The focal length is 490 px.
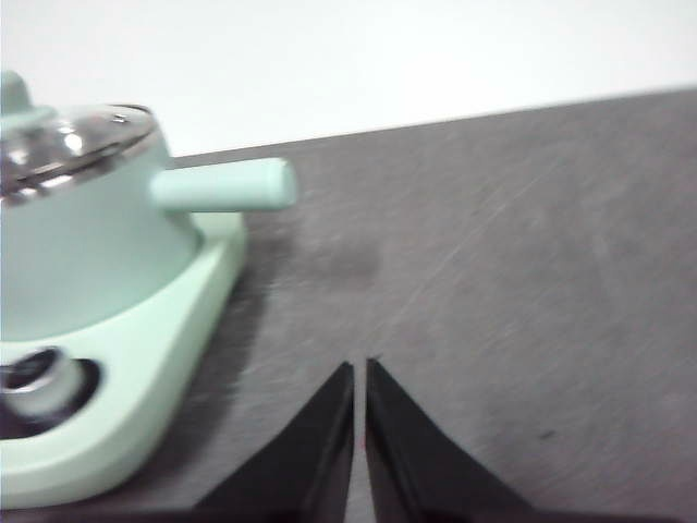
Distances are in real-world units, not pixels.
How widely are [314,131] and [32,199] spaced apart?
50.1 centimetres

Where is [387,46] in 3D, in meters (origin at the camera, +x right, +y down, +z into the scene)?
(0.039, -0.283, 0.652)

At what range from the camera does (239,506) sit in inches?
2.64

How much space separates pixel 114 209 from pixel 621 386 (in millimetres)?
292

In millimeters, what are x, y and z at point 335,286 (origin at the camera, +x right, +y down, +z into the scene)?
(-17, 20, 383)

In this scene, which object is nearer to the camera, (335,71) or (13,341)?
(13,341)

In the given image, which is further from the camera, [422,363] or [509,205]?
[509,205]

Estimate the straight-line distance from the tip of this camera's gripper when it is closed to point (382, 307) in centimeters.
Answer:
22.9

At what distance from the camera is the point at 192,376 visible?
320 mm

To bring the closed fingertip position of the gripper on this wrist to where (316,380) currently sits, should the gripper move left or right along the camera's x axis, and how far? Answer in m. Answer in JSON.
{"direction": "left", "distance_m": 0.026}

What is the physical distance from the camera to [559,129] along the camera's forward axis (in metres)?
0.595

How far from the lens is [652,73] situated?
65.9cm

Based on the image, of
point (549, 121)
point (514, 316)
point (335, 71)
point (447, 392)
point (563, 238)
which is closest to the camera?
point (447, 392)

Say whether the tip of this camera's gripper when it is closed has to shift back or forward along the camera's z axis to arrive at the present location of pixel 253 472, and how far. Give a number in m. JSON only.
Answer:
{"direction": "back", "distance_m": 0.048}

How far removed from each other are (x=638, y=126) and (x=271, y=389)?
1.683 feet

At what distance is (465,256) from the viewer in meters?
0.390

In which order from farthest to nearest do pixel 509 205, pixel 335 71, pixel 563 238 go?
pixel 335 71 → pixel 509 205 → pixel 563 238

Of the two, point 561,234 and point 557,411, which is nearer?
point 557,411

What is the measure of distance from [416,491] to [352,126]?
2.225 feet

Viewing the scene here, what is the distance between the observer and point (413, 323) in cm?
33.2

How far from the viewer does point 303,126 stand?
71.2 centimetres

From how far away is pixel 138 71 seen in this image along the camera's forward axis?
679 millimetres

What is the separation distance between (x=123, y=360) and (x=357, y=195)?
1.031 ft

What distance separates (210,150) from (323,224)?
1.131 feet

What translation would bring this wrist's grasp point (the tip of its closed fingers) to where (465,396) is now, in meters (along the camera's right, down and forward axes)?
(0.059, 0.046, 0.149)

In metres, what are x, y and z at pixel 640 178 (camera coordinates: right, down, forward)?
(0.263, -0.076, 0.457)

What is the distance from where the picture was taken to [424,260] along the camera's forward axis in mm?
395
